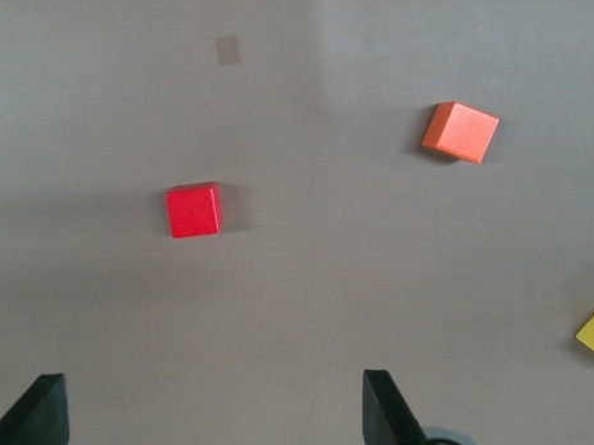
Is the pixel column number of the orange cube at (461, 129) lower than that of the image's centre column?
No.

Bucketing x into two bins where bin 0 is the right half, which does the red block at (195, 209) fall in, column 1 or column 0?
Column 1.

Measured horizontally, which is nearer the left border of the photo: the red block at (195, 209) or the orange cube at (461, 129)?
The red block.

